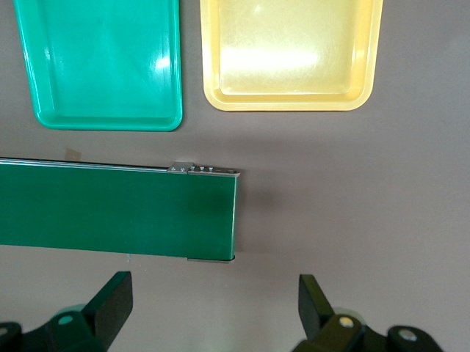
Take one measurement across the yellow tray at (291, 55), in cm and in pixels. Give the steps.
Physical span ≈ 26.4 cm
Edge pixels: (203, 55), (375, 55)
Apparent span = 375 − 203 = 172 px
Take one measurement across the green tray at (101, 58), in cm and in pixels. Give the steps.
Physical span ≈ 25.1 cm
Edge pixels: (26, 65), (179, 65)
Apparent span = 179 − 26 = 153 px
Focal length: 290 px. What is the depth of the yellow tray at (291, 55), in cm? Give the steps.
Distance from the camera = focal length × physical span ÷ apparent span = 290 × 26.4 ÷ 172 = 44.5 cm
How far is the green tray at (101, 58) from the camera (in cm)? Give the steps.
Distance from the camera = focal length × physical span ÷ apparent span = 290 × 25.1 ÷ 153 = 47.6 cm
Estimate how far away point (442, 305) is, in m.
0.576
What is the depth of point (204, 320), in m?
0.612
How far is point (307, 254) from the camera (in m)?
0.556
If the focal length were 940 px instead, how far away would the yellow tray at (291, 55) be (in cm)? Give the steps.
Distance from the camera = focal length × physical span ÷ apparent span = 940 × 26.4 ÷ 172 = 144.3 cm
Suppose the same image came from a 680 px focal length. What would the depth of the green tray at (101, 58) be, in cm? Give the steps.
Distance from the camera = focal length × physical span ÷ apparent span = 680 × 25.1 ÷ 153 = 111.6 cm
